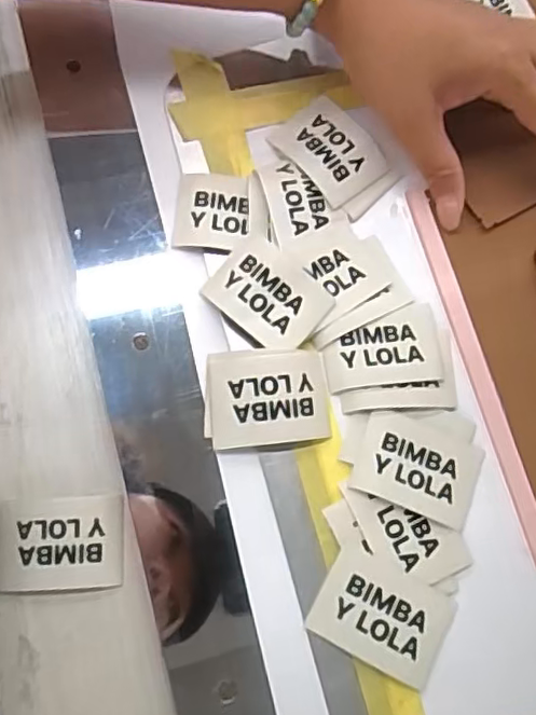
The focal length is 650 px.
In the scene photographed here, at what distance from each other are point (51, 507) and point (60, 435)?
0.036 meters

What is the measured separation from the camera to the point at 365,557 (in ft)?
0.945

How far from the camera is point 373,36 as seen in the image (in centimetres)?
30.6

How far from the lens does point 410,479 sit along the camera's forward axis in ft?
0.971

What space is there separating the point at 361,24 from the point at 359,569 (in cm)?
25.5

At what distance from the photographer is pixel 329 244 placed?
1.061 ft

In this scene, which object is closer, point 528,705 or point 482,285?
point 528,705

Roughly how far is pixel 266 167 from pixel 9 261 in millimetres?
143

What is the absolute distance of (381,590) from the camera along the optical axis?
0.932 ft

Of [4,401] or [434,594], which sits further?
[4,401]

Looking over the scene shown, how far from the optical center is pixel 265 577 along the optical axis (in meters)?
0.304

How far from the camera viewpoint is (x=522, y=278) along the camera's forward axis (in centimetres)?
33.1

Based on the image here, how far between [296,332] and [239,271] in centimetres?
4.1

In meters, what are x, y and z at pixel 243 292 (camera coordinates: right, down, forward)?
(-0.012, -0.031, 0.309)

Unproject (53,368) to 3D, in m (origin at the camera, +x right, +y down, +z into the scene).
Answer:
(-0.108, 0.005, 0.329)

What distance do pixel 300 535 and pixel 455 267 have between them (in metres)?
0.157

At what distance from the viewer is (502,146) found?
349 mm

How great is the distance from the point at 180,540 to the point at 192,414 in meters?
0.118

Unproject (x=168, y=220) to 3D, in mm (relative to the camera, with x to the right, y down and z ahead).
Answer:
(-50, -69, 326)

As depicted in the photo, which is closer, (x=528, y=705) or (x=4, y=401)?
(x=528, y=705)

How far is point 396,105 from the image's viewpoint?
1.053 feet
